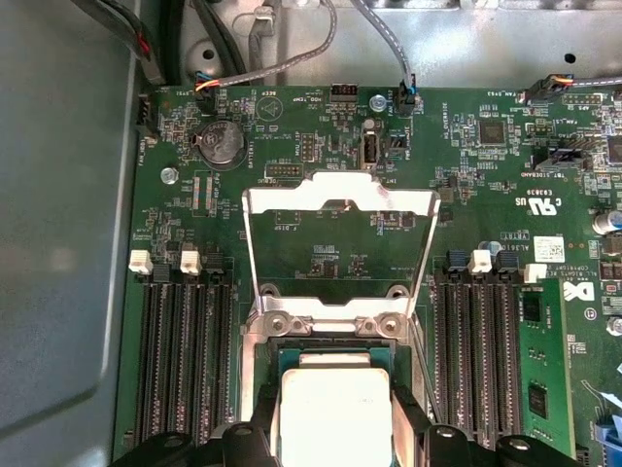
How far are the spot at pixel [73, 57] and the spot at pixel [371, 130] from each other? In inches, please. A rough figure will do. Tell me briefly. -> approx 5 inches
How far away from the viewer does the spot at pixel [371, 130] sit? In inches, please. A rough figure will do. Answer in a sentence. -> I'd say 6 inches.
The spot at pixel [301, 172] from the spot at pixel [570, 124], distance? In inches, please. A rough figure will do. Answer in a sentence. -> It comes to 5 inches.
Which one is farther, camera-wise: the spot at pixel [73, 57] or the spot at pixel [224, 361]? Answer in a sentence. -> The spot at pixel [224, 361] is more distant.
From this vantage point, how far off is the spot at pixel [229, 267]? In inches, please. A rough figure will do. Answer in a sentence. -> It's about 7 inches away.
